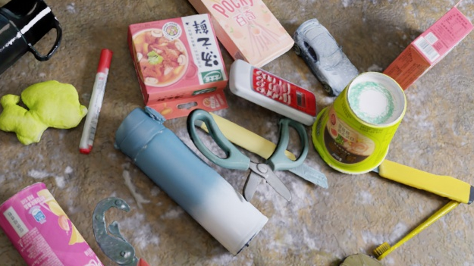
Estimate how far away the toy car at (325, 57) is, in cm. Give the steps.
Edge pixels: (300, 25), (346, 86)
Actual size parallel to the image plane ≈ 11.0 cm
Size in pixels = √((346 − 300)² + (86 − 25)²) = 76 px
Focal length ≈ 700 px
Depth = focal length × actual size / size in pixels = 700 × 11.0 / 76 = 101.3 cm
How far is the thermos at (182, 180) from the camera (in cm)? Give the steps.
Edge pixels: (124, 118), (254, 238)
Actual size parallel to the image plane ≈ 22.1 cm
Size in pixels = √((254 − 124)² + (238 − 118)²) = 177 px
Depth = focal length × actual size / size in pixels = 700 × 22.1 / 177 = 87.4 cm
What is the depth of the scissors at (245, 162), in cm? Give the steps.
Edge pixels: (191, 139), (307, 139)
Actual size parallel to the image plane ≈ 15.3 cm
Size in pixels = 307 − 191 = 116 px
Depth = focal length × actual size / size in pixels = 700 × 15.3 / 116 = 92.3 cm
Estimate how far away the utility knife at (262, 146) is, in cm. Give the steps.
Edge pixels: (199, 123), (328, 185)
Actual size parallel to the image plane ≈ 19.2 cm
Size in pixels = √((328 − 199)² + (185 − 123)²) = 143 px
Depth = focal length × actual size / size in pixels = 700 × 19.2 / 143 = 94.0 cm
